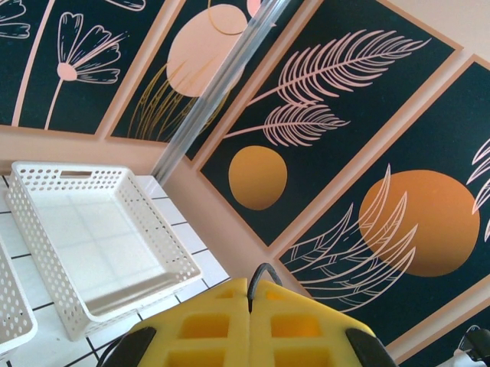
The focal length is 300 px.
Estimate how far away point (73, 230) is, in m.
0.602
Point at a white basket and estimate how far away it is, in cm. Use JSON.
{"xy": [109, 256], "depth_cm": 61.2}
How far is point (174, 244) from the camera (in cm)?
67.1
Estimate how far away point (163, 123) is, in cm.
84.0
